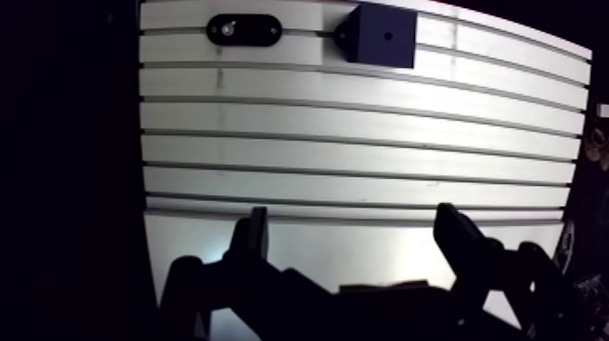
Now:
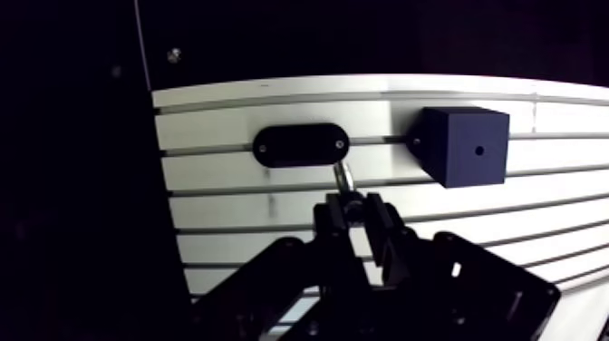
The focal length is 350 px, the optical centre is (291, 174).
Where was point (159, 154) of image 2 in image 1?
[139, 33]
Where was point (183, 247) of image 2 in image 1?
[143, 113]
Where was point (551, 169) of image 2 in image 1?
[473, 86]
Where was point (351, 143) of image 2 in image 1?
[285, 32]
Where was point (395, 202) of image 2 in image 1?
[322, 87]
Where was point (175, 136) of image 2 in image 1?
[153, 19]
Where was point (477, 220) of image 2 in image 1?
[398, 117]
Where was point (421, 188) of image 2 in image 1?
[346, 78]
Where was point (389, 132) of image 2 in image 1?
[320, 28]
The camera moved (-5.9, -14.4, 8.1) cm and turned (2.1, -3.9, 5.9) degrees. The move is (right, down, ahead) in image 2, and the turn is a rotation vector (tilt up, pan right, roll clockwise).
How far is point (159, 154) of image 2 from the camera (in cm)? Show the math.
Same point in image 1: (139, 33)
Lens distortion: too large to triangulate
Depth ≈ 38.9 cm
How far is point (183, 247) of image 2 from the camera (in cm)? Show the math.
Same point in image 1: (143, 113)
Lens distortion: too large to triangulate
Depth ≈ 42.1 cm
